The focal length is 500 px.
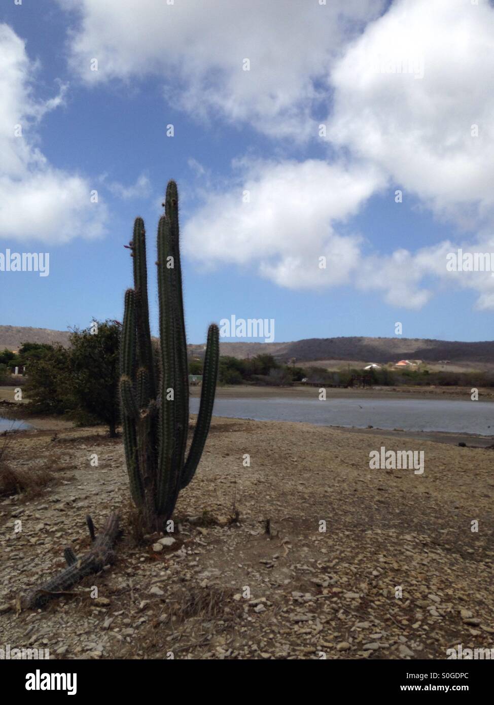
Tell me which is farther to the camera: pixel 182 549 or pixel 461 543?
pixel 461 543

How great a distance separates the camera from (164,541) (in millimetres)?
5707

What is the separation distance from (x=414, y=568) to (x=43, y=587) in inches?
151

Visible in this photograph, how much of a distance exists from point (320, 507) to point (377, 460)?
5.75 meters

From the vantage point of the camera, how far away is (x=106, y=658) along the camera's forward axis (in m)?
3.77

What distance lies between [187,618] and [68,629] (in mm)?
977

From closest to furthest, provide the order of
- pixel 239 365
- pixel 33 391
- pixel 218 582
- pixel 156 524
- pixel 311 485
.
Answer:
pixel 218 582 → pixel 156 524 → pixel 311 485 → pixel 33 391 → pixel 239 365

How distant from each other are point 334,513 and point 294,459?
4.79 meters

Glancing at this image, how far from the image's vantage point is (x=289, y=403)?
43656mm

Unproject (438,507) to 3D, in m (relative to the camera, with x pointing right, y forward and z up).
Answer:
(3.22, 8.40, -2.60)

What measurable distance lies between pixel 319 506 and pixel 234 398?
4323 cm

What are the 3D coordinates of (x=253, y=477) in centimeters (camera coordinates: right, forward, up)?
(12, 964, -241)

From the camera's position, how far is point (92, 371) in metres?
14.7

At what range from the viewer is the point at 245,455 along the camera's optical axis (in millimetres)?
12250

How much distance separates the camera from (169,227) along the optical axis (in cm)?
612

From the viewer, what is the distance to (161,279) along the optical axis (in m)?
6.04

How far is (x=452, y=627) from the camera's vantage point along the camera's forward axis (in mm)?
4340

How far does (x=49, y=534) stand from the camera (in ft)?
20.3

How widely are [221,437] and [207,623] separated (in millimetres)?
11639

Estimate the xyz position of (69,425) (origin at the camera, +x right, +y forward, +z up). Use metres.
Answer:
(-7.48, 21.09, -3.07)

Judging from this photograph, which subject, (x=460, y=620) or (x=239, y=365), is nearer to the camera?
(x=460, y=620)

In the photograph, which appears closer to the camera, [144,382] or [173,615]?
[173,615]

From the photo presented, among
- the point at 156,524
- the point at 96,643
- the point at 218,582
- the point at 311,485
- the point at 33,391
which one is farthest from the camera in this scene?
the point at 33,391
